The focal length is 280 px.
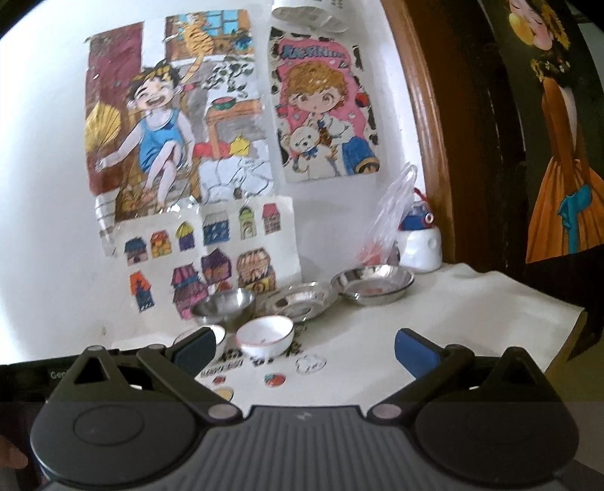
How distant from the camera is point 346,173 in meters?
0.640

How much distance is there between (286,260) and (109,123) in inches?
19.33

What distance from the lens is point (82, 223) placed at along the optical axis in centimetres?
42.6

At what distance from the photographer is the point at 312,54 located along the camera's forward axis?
0.543m

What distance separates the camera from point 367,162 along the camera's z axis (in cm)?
65.9

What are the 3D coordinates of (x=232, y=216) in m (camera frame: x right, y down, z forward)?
(-0.150, -0.094, 0.555)

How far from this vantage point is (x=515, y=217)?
2.222 ft

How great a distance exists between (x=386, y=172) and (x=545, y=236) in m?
0.624

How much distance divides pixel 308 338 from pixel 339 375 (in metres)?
0.111

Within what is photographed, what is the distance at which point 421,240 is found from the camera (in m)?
0.586

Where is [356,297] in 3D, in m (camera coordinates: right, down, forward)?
(0.092, 0.064, 0.503)

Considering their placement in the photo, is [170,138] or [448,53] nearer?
[170,138]

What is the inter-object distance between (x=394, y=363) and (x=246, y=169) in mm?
454

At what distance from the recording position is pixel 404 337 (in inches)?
4.53

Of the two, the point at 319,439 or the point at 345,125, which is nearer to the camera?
the point at 319,439

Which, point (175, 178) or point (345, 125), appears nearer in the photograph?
point (175, 178)

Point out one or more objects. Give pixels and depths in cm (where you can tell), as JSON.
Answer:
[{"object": "white bowl", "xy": [264, 336]}, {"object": "plate", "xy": [298, 300], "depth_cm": 56.4}, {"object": "clear plastic bag", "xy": [389, 223]}, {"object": "dish", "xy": [372, 285], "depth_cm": 56.6}, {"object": "blue cap", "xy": [413, 221], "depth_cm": 58.4}, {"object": "steel bowl", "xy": [225, 304], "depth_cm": 53.2}]

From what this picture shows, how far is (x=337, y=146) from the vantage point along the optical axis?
24.38 inches
